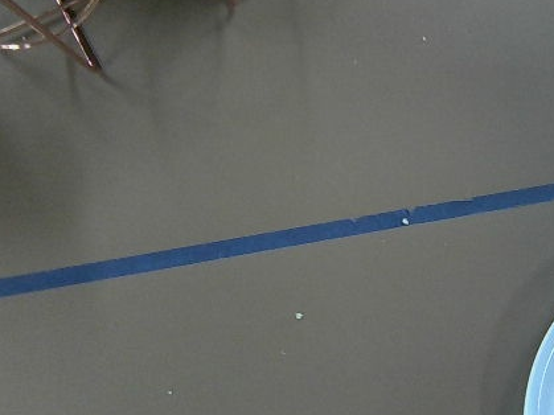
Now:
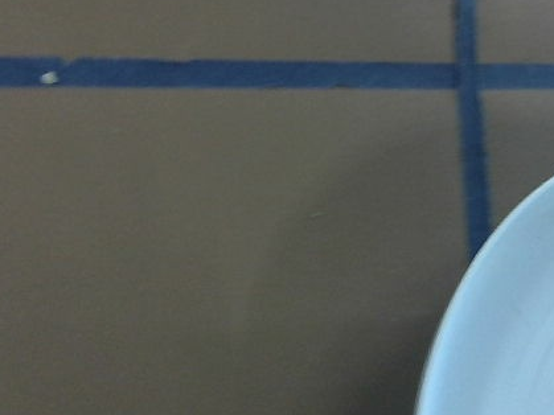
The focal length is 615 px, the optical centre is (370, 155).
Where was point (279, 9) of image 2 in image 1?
[515, 158]
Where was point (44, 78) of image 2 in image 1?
[404, 221]
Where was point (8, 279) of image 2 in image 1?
[408, 332]
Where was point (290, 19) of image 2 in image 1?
[522, 162]
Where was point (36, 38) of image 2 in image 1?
[393, 200]
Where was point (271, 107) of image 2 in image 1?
[521, 218]
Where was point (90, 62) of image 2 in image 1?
[423, 209]
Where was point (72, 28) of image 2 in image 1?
[409, 191]
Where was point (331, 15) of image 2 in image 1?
[544, 155]
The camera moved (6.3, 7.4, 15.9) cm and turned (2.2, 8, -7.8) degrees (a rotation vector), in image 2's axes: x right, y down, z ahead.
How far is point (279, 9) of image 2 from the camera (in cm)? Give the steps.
Match in image 1: (515, 158)
Lens distortion: small
Corrected for the turn = (515, 158) rotated by (-2.2, -8, 7.8) degrees = (424, 195)
Parallax in y = 195 - 9 = 186 px
Pixels from centre = 195 - 155 = 40 px
Depth = (focal length * move down - pixels from centre * move ahead) / parallax = (615 * 7.4 - 40 * 15.9) / 186 = (4551 - 636) / 186 = 3915 / 186 = 21.0 cm
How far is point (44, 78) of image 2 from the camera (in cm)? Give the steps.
Match in image 1: (404, 221)
Lens distortion: small
Corrected for the turn = (404, 221) rotated by (-2.2, -8, 7.8) degrees = (307, 243)
Parallax in x = 307 - 44 = 263 px
Pixels from centre = 307 - 370 = -63 px
Depth = (focal length * move right - pixels from centre * move ahead) / parallax = (615 * 6.3 - (-63) * 15.9) / 263 = (3874.5 - (-1001.7)) / 263 = 4876.2 / 263 = 18.5 cm
